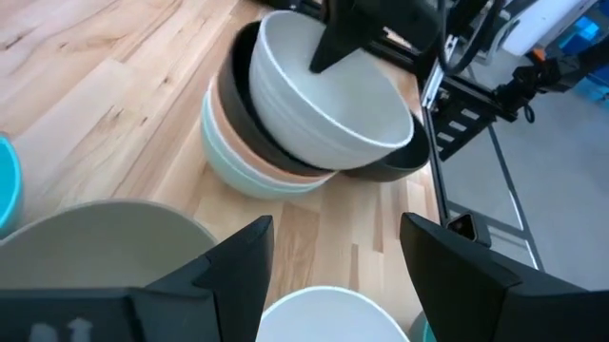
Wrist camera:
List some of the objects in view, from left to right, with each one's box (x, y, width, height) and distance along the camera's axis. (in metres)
- teal bowl: [0, 136, 23, 102], 0.206 m
- beige bowl: [0, 200, 217, 89], 0.226 m
- black bowl: [343, 116, 87, 66], 0.438 m

